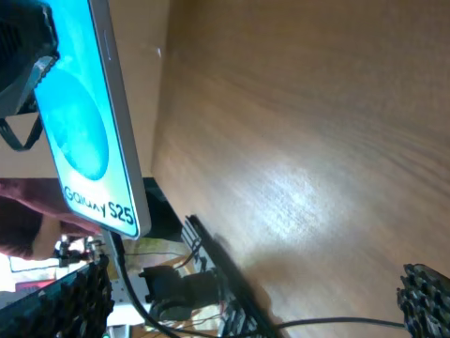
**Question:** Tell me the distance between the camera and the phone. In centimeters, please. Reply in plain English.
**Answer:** It's roughly 12.6 cm from the lens.

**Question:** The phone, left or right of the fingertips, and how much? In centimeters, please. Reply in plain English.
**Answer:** For the phone: 7.5 cm left.

